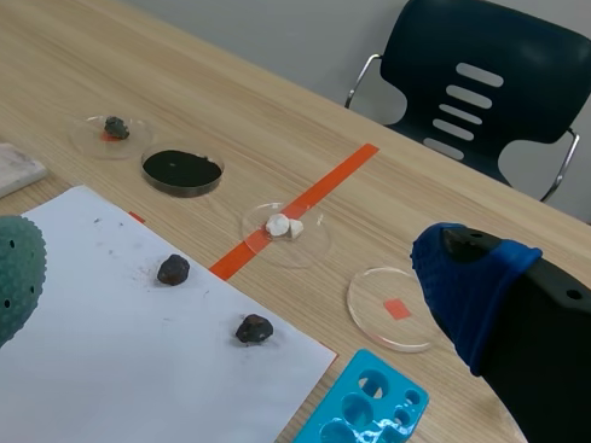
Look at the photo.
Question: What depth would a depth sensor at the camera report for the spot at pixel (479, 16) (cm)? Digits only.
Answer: 108.1

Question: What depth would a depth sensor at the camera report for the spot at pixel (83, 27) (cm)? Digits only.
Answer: 74.2

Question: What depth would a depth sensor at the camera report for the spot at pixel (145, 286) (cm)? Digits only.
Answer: 38.9

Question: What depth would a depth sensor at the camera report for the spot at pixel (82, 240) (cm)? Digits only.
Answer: 41.2

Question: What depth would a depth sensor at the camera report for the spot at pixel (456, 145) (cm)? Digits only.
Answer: 127.2

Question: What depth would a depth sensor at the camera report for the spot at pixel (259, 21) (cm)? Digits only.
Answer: 134.6

